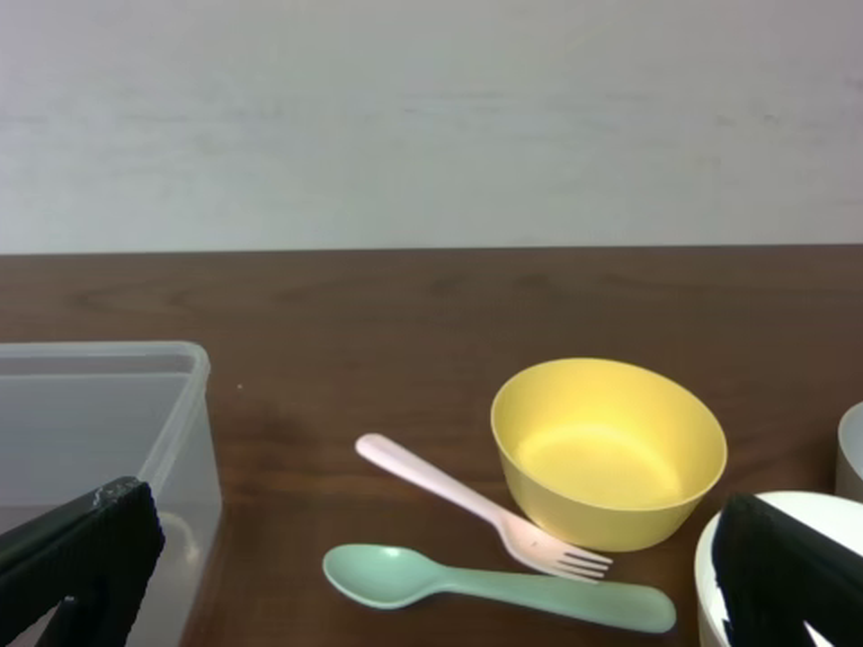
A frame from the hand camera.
### What is the remaining forward travel for the fingers to reach the pale green spoon at pixel [387, 576]? Roughly is fine.
0.13m

### From the fingertips, how far forward (along the gripper axis) is the fork at pixel [554, 558]? Roughly is fine.
0.14m

### Going 0.1m along the direction the fingers point: short of the container at pixel [610, 439] still?
Yep

### In the tool frame, what's the up-or-down component of the offset to the fork at pixel [554, 558] from the tool axis? Roughly is fine.
Down 0.15m

### Up or down in my own frame, to aim at the pale green spoon at pixel [387, 576]?
Down

### Which direction and how far sideways to align the fingertips with the container at pixel [610, 439]? Roughly is fine.
Right 0.11m

